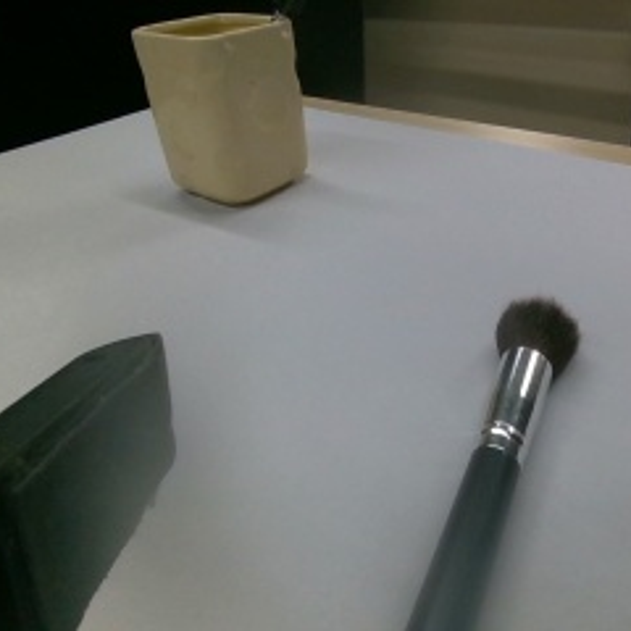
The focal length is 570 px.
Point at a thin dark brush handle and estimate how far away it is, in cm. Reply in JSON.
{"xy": [448, 600], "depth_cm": 14.9}
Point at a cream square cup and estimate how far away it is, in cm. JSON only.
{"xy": [216, 59], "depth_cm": 33.5}
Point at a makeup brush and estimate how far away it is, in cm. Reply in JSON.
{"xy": [537, 332], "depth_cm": 22.5}
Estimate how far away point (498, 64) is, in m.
1.519
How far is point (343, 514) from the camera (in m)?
0.188
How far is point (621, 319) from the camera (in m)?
0.265
